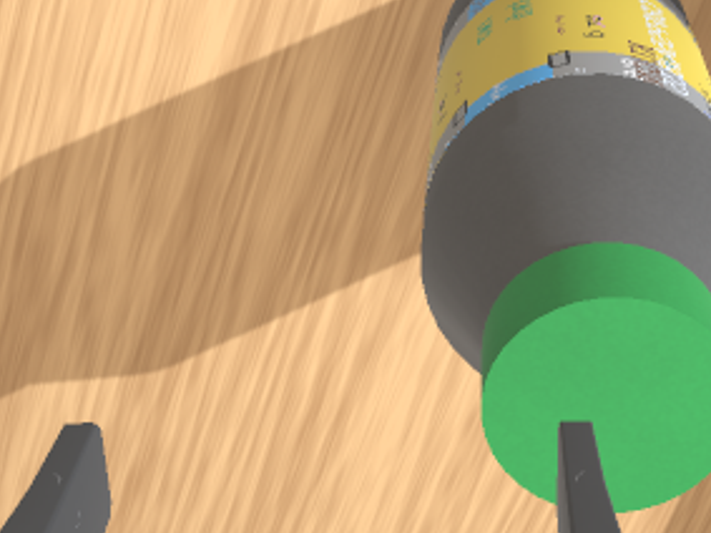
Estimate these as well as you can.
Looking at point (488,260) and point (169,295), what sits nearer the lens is point (488,260).
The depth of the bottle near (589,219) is seventeen centimetres.
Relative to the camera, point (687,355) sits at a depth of sixteen centimetres.
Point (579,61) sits twenty centimetres from the camera.
